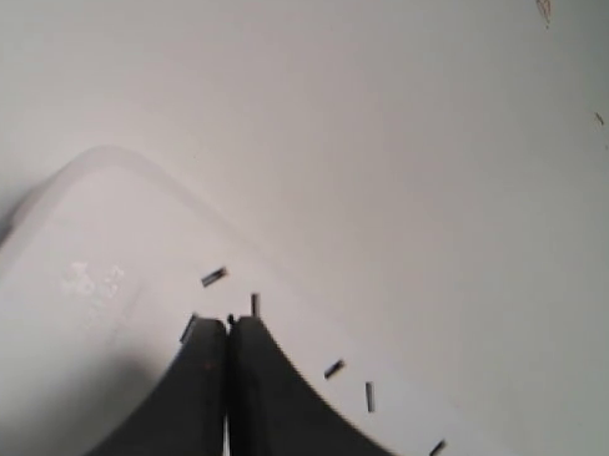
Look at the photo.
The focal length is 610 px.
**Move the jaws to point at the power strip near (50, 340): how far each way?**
left 0.035 m, up 0.008 m

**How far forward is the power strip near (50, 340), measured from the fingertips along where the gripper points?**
about 0.005 m

